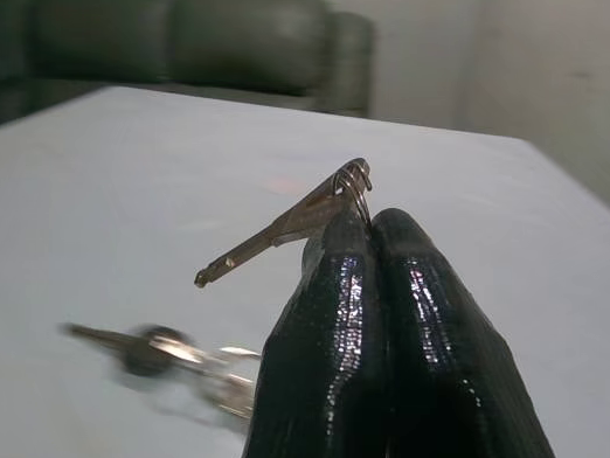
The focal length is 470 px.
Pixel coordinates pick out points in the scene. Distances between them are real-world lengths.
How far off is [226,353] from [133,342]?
49 mm

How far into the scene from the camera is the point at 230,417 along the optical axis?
0.227 metres

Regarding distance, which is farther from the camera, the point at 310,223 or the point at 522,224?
the point at 522,224

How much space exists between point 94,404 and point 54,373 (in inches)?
1.23

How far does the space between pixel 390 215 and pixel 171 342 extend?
0.208 metres

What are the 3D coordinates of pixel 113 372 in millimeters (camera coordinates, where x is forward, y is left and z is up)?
(247, 97, -72)

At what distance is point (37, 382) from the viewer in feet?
0.782

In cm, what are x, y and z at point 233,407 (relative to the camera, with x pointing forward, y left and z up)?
(23.2, 3.4, -8.5)

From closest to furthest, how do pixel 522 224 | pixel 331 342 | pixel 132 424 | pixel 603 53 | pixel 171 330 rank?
pixel 331 342 → pixel 132 424 → pixel 171 330 → pixel 522 224 → pixel 603 53

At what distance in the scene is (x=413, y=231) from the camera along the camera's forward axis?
8.3cm

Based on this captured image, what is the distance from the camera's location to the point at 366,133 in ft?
2.754

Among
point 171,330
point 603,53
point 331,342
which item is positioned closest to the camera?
point 331,342

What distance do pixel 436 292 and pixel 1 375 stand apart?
0.250 meters

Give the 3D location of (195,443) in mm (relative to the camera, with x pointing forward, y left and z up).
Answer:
(216, 48, -95)

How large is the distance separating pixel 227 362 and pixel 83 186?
0.279 meters

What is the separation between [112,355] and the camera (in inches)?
10.12

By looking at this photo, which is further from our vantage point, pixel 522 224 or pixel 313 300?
pixel 522 224

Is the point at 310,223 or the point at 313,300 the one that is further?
the point at 310,223

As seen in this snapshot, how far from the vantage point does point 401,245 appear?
77 mm

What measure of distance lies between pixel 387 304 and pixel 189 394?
0.194 metres

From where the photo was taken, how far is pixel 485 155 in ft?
2.543

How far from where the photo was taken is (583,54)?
2.846ft

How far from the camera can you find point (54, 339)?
264 mm
